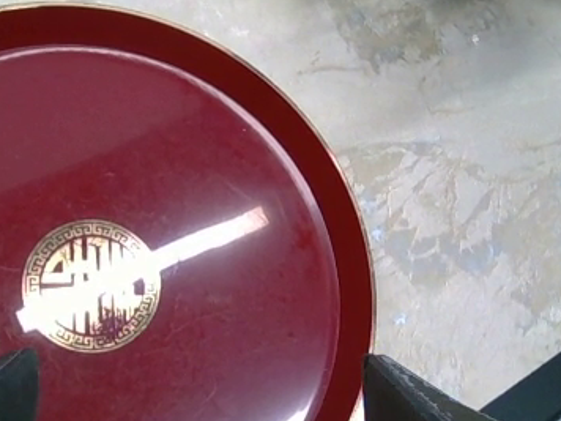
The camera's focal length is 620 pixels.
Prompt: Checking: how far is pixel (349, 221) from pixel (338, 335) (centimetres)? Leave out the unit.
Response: 6.5

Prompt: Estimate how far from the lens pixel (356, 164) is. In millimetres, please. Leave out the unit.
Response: 396

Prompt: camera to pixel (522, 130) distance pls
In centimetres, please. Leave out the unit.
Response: 45.2

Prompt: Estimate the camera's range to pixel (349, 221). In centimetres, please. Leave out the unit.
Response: 35.5

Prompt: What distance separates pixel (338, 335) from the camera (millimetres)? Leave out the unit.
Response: 345

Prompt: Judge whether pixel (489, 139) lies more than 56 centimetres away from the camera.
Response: No.

